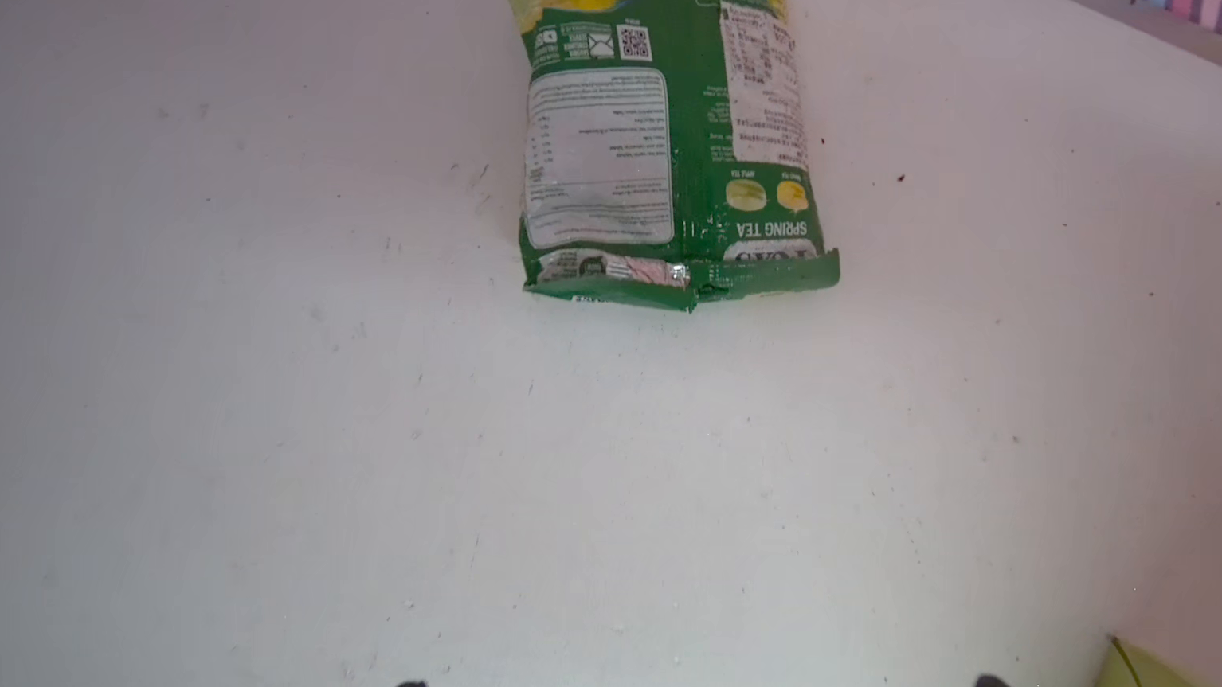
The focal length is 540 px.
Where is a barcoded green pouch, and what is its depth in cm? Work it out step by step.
Pixel: (671, 207)
Edge pixels: (528, 131), (801, 115)
Span in the image = sqrt((801 - 528)^2 + (131 - 115)^2) = 273 px
Physical span ≈ 11.2 cm
Depth = focal length * physical span / span in the image = 540 * 11.2 / 273 = 22.2 cm
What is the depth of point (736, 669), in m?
0.24
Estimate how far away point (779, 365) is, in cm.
24.8
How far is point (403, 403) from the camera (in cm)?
22.0
